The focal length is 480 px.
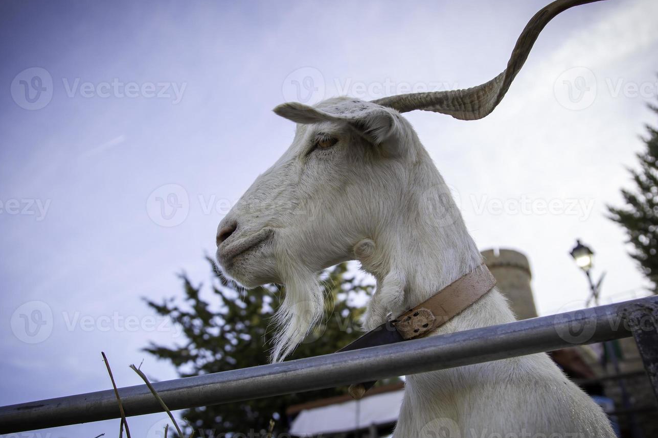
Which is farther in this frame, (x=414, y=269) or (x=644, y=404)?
(x=644, y=404)

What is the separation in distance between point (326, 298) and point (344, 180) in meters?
0.99

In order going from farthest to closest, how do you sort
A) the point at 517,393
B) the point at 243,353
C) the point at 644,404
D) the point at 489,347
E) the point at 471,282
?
the point at 644,404 → the point at 243,353 → the point at 471,282 → the point at 517,393 → the point at 489,347

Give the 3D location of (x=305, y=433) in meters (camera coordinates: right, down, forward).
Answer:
(-0.48, 4.51, 10.00)

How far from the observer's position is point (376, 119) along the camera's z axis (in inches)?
74.0

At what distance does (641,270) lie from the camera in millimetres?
21658

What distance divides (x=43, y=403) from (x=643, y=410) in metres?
11.1

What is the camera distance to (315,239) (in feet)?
6.30

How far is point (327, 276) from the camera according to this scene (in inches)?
88.2

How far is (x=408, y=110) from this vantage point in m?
2.28

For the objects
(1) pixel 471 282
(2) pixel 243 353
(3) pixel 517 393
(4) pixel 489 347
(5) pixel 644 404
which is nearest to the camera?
(4) pixel 489 347

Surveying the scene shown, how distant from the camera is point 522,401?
1391 millimetres

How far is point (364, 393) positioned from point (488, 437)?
1.35ft

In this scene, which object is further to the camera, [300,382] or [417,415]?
[417,415]

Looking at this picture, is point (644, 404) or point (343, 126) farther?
point (644, 404)

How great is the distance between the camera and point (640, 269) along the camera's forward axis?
71.2 ft

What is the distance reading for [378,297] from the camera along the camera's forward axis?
1743 millimetres

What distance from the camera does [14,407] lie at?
142cm

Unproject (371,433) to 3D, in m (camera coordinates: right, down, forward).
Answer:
(0.87, 4.42, 9.77)

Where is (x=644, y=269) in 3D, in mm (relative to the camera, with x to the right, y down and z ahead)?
(14411, 2299, 21487)

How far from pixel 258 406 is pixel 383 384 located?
3.37m

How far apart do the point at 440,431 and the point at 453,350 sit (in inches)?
20.4

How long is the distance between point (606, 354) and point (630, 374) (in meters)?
1.65
